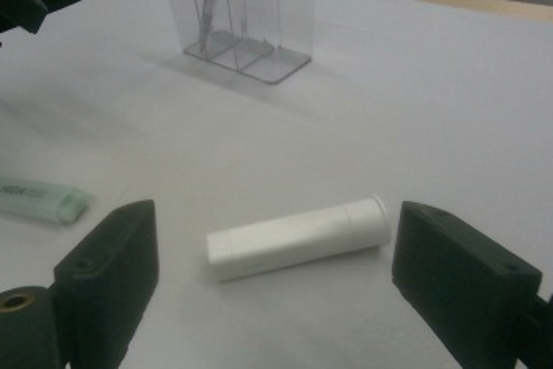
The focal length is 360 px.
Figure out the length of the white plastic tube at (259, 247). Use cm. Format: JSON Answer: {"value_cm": 8.7}
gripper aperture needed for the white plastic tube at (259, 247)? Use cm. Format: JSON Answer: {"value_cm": 2.3}
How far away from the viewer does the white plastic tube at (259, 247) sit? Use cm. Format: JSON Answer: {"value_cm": 17.2}
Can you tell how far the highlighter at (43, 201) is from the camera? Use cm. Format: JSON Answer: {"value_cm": 22.1}
